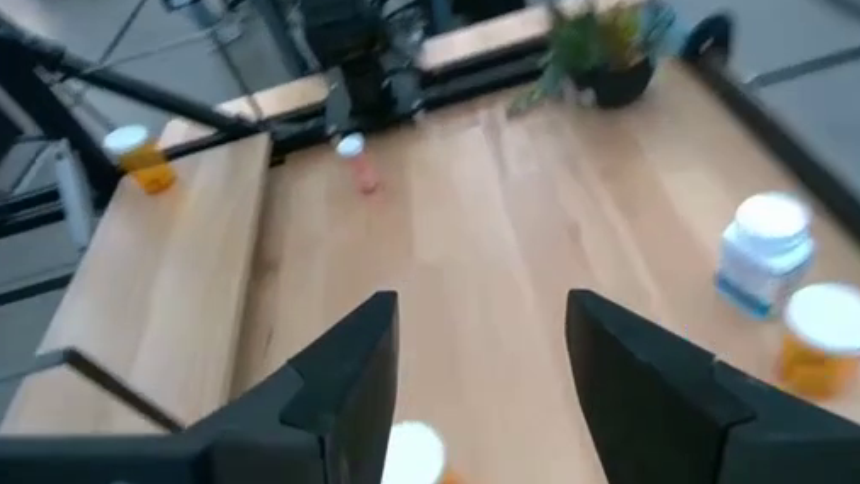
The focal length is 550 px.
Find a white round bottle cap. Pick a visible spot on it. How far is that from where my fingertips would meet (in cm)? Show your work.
Where the fingertips would meet: pixel (494, 312), depth ~ 10.9 cm
White round bottle cap: pixel (128, 136), depth ~ 60.7 cm
Forward = object depth - fingertip depth = 60.7 - 10.9 = 49.8 cm
Right of the fingertips ~ -35.9 cm
Down from the fingertips ~ -11.0 cm
Distance = sqrt(forward**2 + right**2 + down**2) = sqrt(49.8**2 + (-35.9)**2 + (-11.0)**2) = 62.4 cm
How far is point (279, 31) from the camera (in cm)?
205.0
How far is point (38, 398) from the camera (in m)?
0.46
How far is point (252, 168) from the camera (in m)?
0.63
